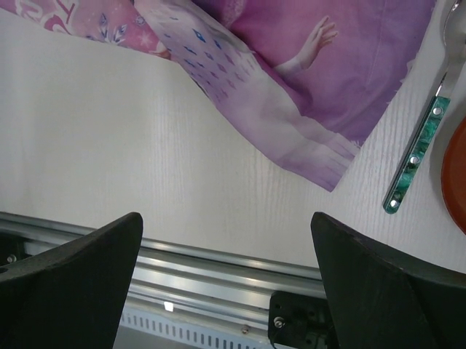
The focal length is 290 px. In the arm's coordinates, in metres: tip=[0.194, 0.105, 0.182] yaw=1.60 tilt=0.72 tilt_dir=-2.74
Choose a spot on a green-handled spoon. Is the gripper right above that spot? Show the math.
Green-handled spoon: pixel (455, 25)
Going straight down, the gripper lands at: (274, 165)
Error right in the image: about 0.144 m
Error up in the image: about 0.127 m
Image right, in the arm's axes = (cos(yaw), sin(yaw)) = (cos(1.60), sin(1.60)) = (-0.029, 1.000)
Image up, in the arm's axes = (-sin(yaw), cos(yaw)) = (-1.000, -0.029)
Move = error right * image right + error up * image up = 0.144 * (-0.029, 1.000) + 0.127 * (-1.000, -0.029) = (-0.131, 0.140) m
New position = tip + move = (0.194, 0.105) + (-0.131, 0.140) = (0.063, 0.245) m
Length of the move = sqrt((-0.131)^2 + 0.140^2) = 0.192 m
Lined up (within 0.02 m)? 0.192 >= 0.02, so no
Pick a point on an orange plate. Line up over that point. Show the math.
Orange plate: pixel (453, 170)
Going straight down, the gripper lands at: (274, 165)
Error right in the image: about 0.165 m
Error up in the image: about 0.006 m
Image right, in the arm's axes = (cos(yaw), sin(yaw)) = (cos(1.60), sin(1.60)) = (-0.029, 1.000)
Image up, in the arm's axes = (-sin(yaw), cos(yaw)) = (-1.000, -0.029)
Move = error right * image right + error up * image up = 0.165 * (-0.029, 1.000) + 0.006 * (-1.000, -0.029) = (-0.011, 0.165) m
New position = tip + move = (0.194, 0.105) + (-0.011, 0.165) = (0.183, 0.270) m
Length of the move = sqrt((-0.011)^2 + 0.165^2) = 0.165 m
Lined up to begin with (within 0.02 m)? 0.165 >= 0.02, so no
